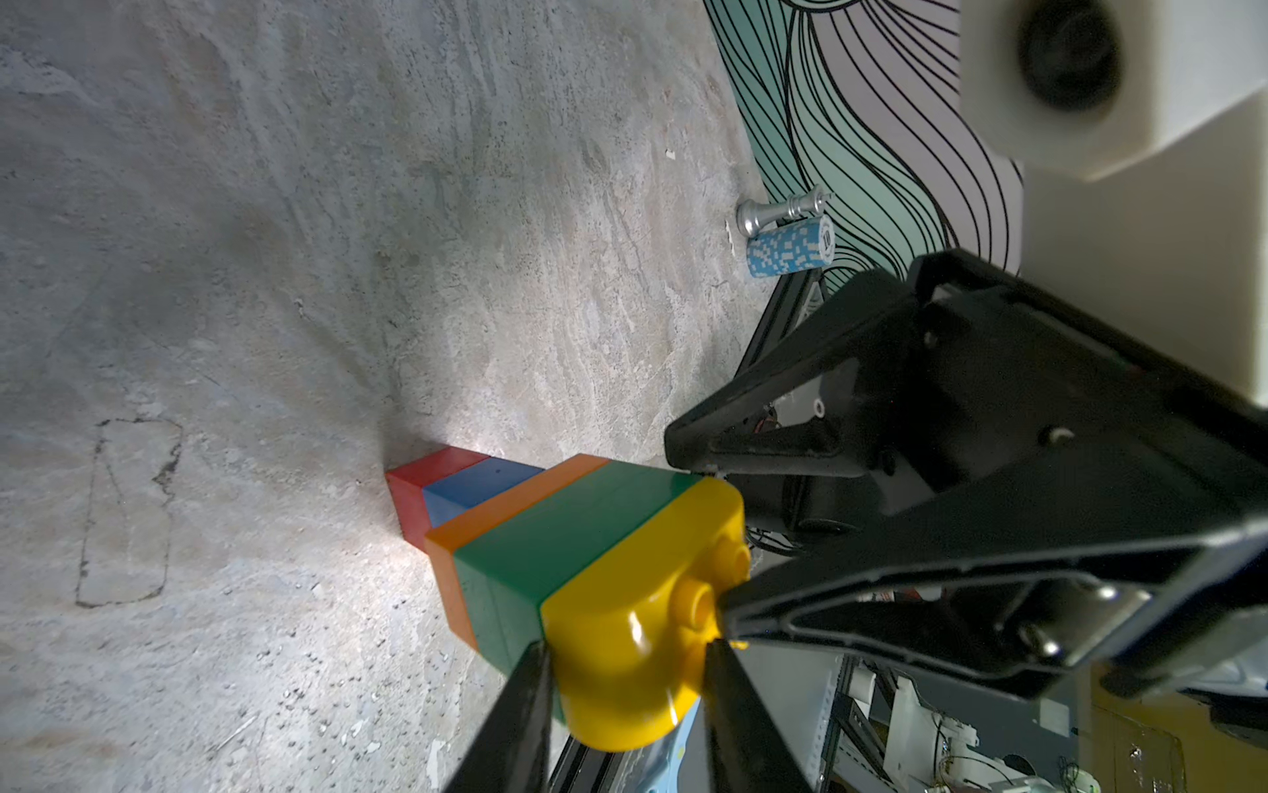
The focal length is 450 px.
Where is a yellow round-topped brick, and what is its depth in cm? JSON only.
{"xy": [631, 618], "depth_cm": 8.6}
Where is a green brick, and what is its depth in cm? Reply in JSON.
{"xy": [517, 563], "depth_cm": 10.6}
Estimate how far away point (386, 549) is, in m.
0.197
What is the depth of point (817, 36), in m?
0.369
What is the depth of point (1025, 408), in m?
0.100
